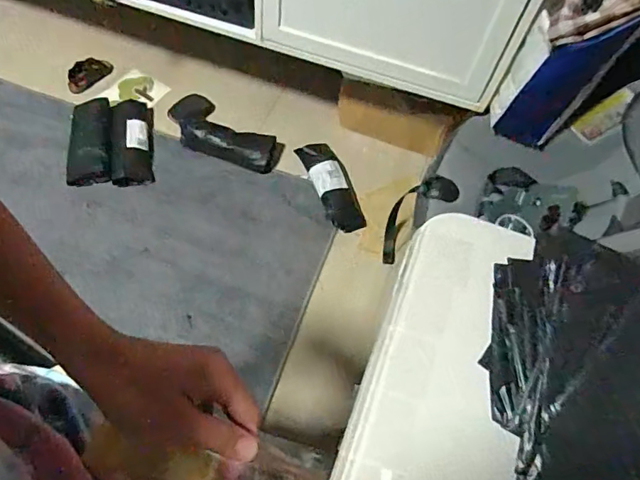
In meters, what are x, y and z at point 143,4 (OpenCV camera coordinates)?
(-0.458, -0.609, 1.227)

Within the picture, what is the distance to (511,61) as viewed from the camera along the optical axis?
1019 mm

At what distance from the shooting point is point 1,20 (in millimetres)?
1596

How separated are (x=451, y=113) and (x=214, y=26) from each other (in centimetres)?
68.0

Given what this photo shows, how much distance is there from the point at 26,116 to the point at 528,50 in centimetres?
134.2

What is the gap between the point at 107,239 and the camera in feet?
4.136

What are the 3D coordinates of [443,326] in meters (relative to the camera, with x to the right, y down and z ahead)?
(0.097, 0.068, 0.379)

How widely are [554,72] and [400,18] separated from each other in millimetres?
336

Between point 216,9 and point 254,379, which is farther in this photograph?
point 216,9

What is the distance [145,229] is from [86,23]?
0.865 m

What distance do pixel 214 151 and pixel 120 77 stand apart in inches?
17.26

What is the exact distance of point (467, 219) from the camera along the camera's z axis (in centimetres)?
43.3

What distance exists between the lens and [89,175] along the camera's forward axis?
1.311 m

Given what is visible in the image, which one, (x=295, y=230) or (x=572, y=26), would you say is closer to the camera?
(x=572, y=26)

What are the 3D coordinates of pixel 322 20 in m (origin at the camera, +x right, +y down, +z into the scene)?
(0.006, -0.504, 1.101)

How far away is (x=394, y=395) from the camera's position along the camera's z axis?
1.154ft

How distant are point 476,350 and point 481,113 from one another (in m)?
0.902

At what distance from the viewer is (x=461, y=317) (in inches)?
15.09

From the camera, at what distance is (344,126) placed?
1495 mm

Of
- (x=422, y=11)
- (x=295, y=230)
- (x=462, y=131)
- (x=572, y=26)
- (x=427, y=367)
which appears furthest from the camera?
(x=295, y=230)

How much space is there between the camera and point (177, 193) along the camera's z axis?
1.344 metres

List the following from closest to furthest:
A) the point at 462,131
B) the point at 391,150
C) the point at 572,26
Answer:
the point at 572,26 → the point at 462,131 → the point at 391,150

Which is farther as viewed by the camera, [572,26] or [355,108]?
[355,108]
